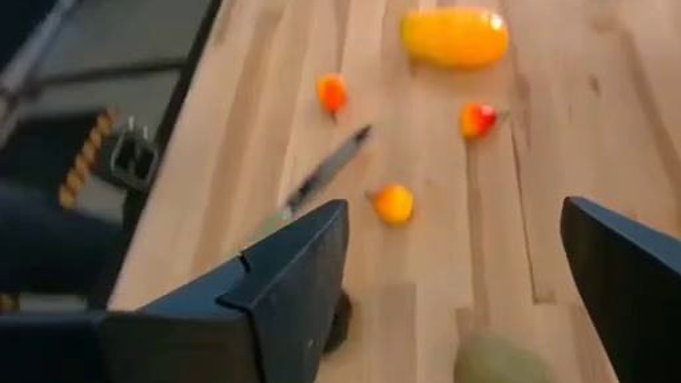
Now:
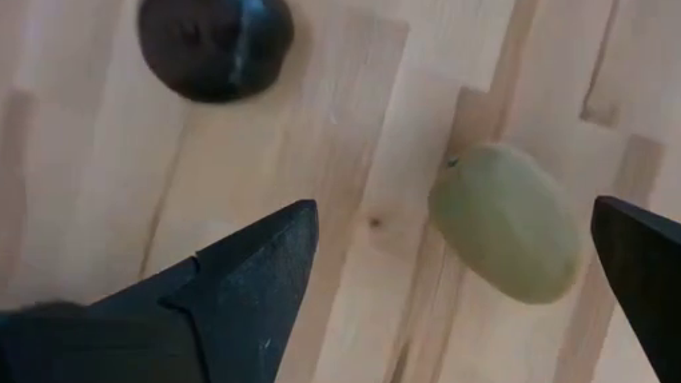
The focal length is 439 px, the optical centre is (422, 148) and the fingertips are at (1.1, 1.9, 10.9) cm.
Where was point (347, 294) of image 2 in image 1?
out of view
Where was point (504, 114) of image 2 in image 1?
[487, 315]
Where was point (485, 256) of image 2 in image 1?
out of view
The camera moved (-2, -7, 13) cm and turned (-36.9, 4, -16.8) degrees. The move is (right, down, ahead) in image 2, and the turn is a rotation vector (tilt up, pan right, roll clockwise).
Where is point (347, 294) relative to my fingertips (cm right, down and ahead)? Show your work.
In image 1: out of view, so can't triangulate
Depth ≈ 20.7 cm
Right of the camera = (x - centre x) * depth / focal length = (347 - 422) * 20.7 / 439 = -3.5 cm
Down from the camera = (y - centre y) * depth / focal length = (294 - 148) * 20.7 / 439 = 6.9 cm
Offset = (right, down, depth) - fingertips = (-3.5, 6.9, 20.7) - (1.1, 1.9, 10.9) = (-4.6, 5.0, 9.8) cm
Between the fingers? no
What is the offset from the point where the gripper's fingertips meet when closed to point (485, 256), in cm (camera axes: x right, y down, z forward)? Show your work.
In image 1: out of view, so can't triangulate
Depth ≈ 16.3 cm
Right of the camera = (x - centre x) * depth / focal length = (485 - 422) * 16.3 / 439 = 2.3 cm
Down from the camera = (y - centre y) * depth / focal length = (256 - 148) * 16.3 / 439 = 4.0 cm
Offset = (right, down, depth) - fingertips = (2.3, 4.0, 16.3) - (1.1, 1.9, 10.9) = (1.2, 2.1, 5.4) cm
Between the fingers? no
